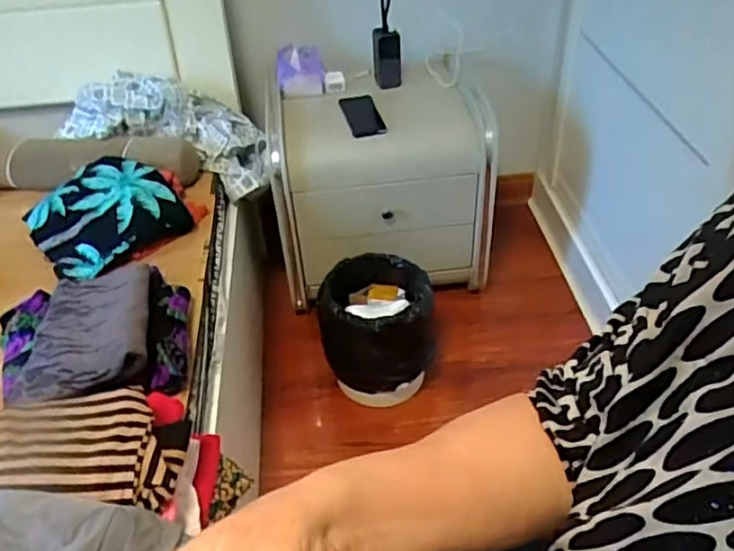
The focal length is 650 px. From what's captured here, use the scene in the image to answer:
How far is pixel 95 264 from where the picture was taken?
3.690 ft

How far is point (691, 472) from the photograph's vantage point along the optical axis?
272 millimetres

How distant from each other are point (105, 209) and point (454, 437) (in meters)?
1.015

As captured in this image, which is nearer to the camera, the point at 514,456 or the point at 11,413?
the point at 514,456

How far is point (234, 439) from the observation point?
6.070 ft

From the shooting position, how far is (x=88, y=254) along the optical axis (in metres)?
1.134

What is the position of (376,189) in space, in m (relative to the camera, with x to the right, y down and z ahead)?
(0.021, -0.194, 1.459)

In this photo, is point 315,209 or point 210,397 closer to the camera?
point 210,397

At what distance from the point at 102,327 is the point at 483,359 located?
92.9 cm

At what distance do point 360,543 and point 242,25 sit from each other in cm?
132.7

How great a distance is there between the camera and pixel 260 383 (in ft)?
6.000

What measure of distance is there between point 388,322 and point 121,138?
70.2 centimetres

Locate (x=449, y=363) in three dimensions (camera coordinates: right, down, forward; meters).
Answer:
(0.191, 0.203, 1.500)

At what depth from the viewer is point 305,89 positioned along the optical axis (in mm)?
1667

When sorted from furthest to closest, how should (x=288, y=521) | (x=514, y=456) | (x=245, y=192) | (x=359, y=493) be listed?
(x=245, y=192), (x=514, y=456), (x=359, y=493), (x=288, y=521)

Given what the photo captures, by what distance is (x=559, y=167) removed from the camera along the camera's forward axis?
1.656 m

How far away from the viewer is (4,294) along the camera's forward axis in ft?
3.663

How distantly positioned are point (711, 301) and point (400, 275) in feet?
3.623

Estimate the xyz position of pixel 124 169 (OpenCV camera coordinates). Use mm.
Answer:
(-461, -201, 1233)

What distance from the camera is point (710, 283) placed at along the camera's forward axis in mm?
268

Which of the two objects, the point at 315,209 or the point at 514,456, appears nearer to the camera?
the point at 514,456

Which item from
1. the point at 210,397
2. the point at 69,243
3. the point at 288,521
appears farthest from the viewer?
the point at 69,243

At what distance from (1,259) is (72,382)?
486 mm
